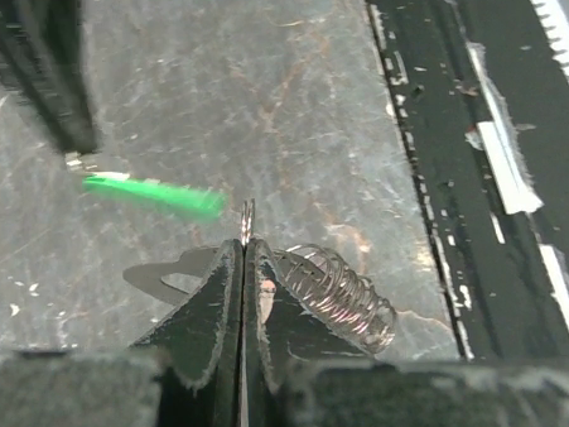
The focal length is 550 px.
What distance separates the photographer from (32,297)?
18.20 inches

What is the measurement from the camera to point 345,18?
45.5 cm

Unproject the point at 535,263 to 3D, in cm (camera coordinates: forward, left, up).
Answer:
(35.0, -15.5, -3.1)

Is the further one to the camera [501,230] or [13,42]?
[501,230]

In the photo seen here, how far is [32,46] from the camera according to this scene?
14.2 cm

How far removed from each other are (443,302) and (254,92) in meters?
0.23

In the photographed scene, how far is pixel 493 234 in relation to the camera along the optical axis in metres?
0.36

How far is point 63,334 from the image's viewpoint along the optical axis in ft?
1.45

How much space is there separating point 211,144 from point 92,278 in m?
0.15

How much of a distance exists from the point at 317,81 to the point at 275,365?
1.284 ft

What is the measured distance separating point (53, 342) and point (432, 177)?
325 millimetres

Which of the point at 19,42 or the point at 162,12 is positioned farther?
the point at 162,12

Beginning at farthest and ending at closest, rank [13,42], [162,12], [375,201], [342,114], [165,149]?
1. [162,12]
2. [165,149]
3. [342,114]
4. [375,201]
5. [13,42]

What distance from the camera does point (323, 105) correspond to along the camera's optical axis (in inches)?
17.08

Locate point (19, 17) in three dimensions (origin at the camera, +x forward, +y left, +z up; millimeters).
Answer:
(137, 70, 52)

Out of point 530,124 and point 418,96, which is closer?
point 530,124

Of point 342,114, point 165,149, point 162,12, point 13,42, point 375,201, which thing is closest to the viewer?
point 13,42

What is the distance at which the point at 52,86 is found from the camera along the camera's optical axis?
15.0 centimetres

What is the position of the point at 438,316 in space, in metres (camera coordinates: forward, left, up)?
(0.359, -0.098, -0.065)

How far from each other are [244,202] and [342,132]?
3.69 inches

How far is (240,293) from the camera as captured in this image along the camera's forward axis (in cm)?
11.0

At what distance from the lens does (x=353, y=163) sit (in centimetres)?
41.0

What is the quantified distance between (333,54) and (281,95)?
0.05 metres
